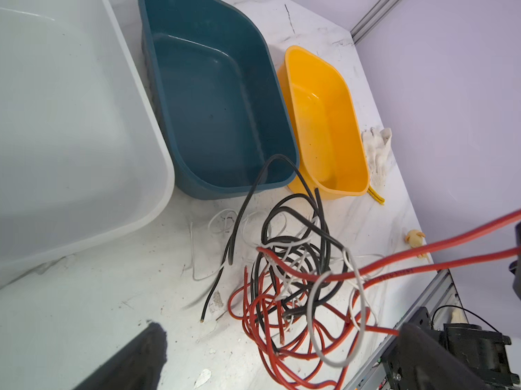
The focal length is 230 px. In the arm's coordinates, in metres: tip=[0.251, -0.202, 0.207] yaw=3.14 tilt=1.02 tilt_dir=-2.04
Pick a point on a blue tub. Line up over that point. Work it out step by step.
Blue tub: pixel (222, 116)
Where the gripper would land: (170, 323)
Error right in the image ≈ 0.026 m
Error up in the image ≈ 0.251 m
Image right, in the arm's axes = (cos(yaw), sin(yaw)) = (cos(3.14), sin(3.14)) = (-1.000, 0.002)
Image up, in the arm's axes = (-sin(yaw), cos(yaw)) = (-0.002, -1.000)
Move = error right × image right + error up × image up = 0.026 × (-1.000, 0.002) + 0.251 × (-0.002, -1.000) = (-0.027, -0.251) m
Target = tip + move = (0.251, -0.202) + (-0.027, -0.251) = (0.224, -0.453) m
Length of the move = √((-0.027)² + (-0.251)²) = 0.252 m
Lined up before the move (within 0.02 m)? 0.252 ≥ 0.02, so no
